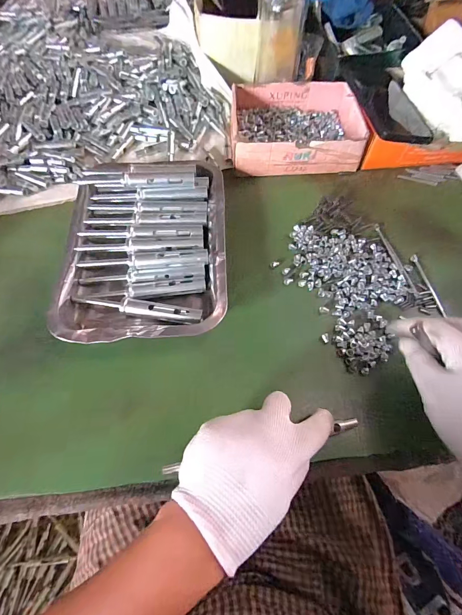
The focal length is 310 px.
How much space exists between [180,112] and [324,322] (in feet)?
1.29

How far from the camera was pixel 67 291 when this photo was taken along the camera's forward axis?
0.34 meters

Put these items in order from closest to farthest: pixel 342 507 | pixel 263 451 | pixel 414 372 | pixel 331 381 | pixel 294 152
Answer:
pixel 263 451, pixel 414 372, pixel 331 381, pixel 342 507, pixel 294 152

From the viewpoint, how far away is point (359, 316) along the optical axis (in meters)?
0.35

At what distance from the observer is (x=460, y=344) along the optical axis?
0.25 meters

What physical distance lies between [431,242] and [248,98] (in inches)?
12.84

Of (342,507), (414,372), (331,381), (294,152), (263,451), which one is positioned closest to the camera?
(263,451)

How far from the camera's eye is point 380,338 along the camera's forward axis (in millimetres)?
332

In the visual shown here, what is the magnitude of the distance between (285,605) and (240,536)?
200mm

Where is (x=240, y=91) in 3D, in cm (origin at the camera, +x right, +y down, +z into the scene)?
(1.3, -30.9, 44.8)

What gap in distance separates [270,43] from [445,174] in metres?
0.30

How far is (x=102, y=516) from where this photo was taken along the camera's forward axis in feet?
1.21

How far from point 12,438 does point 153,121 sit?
0.46 meters

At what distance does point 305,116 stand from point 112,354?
44.3 centimetres

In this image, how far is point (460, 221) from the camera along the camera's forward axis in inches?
15.49

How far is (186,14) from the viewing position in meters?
0.54

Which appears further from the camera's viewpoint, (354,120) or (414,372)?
(354,120)

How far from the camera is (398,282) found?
14.17 inches

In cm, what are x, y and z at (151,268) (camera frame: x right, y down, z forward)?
(-8.9, -4.4, 35.4)

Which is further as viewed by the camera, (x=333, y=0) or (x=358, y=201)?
(x=333, y=0)

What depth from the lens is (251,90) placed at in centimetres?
45.3

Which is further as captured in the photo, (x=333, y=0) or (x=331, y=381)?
(x=333, y=0)

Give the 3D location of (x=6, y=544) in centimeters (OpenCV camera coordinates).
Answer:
(-51.7, 54.7, 72.2)
